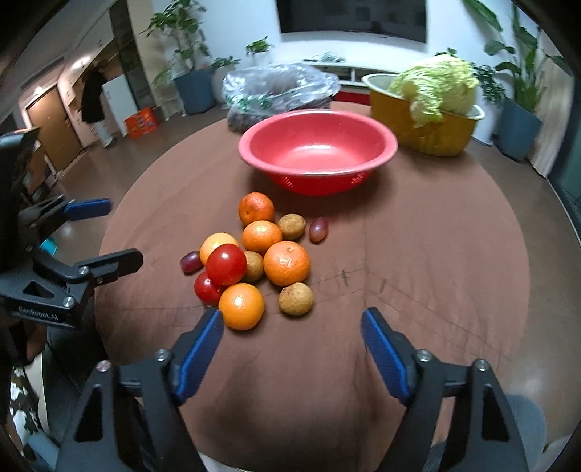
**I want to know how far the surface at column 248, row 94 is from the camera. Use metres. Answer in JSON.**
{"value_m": 0.388}

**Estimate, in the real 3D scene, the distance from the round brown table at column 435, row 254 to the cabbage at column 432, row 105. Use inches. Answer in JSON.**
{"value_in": 7.4}

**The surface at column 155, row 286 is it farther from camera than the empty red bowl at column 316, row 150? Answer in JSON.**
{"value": false}

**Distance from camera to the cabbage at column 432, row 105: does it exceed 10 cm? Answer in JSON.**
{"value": true}

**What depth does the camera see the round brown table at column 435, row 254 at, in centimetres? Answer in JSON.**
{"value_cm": 19.3}

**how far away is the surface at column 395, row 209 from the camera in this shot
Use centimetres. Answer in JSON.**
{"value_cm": 23.5}

